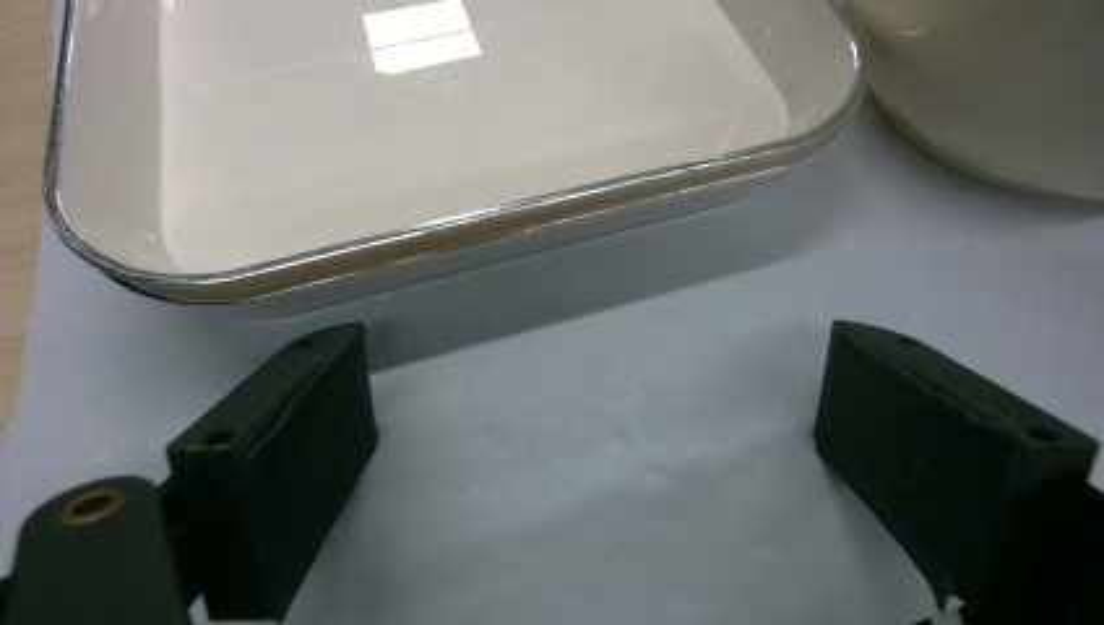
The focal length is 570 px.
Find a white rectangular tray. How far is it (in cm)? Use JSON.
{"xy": [443, 128], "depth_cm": 14.4}
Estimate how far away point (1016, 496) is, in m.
0.062
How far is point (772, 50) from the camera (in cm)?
15.4
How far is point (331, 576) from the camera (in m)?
0.102
